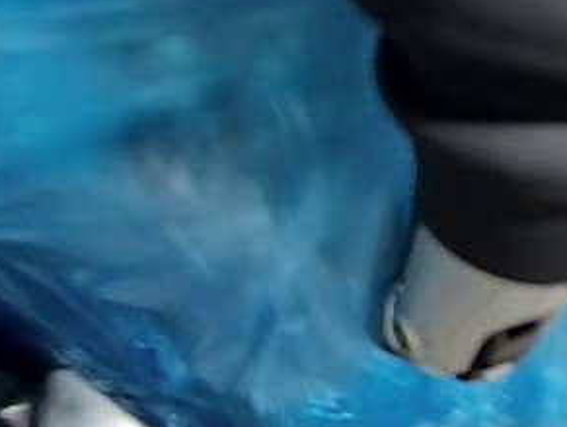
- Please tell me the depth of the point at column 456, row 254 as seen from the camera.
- 7.4 cm
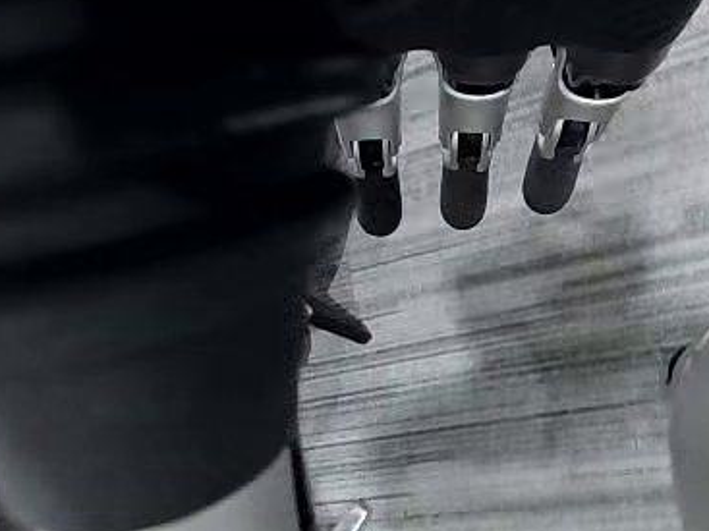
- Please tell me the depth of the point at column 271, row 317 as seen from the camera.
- 6.0 cm
